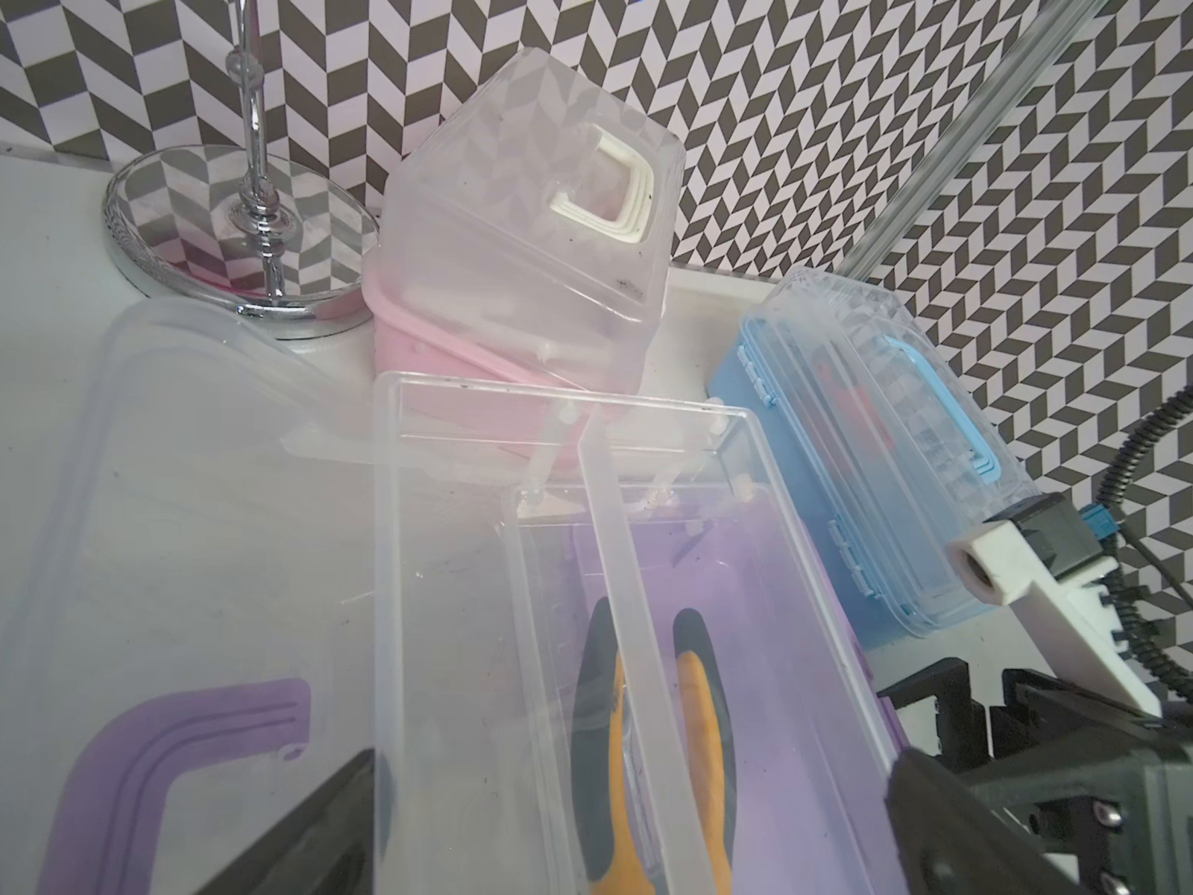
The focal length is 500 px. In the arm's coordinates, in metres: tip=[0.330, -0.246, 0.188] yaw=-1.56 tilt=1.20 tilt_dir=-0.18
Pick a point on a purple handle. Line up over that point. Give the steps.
Purple handle: pixel (181, 732)
Spot straight below the gripper: (436, 839)
Offset right in the image: about -0.107 m
Offset up in the image: about 0.030 m
Image right, in the arm's axes = (cos(yaw), sin(yaw)) = (cos(-1.56), sin(-1.56)) = (0.011, -1.000)
Image up, in the arm's axes = (-sin(yaw), cos(yaw)) = (1.000, 0.011)
Move = offset right * image right + offset up * image up = -0.107 * (0.011, -1.000) + 0.030 * (1.000, 0.011) = (0.029, 0.107) m
New position = tip + move = (0.330, -0.246) + (0.029, 0.107) = (0.359, -0.139) m
Distance to move = sqrt(0.029^2 + 0.107^2) = 0.111 m
Lined up before the move (within 0.02 m)? 0.111 >= 0.02, so no
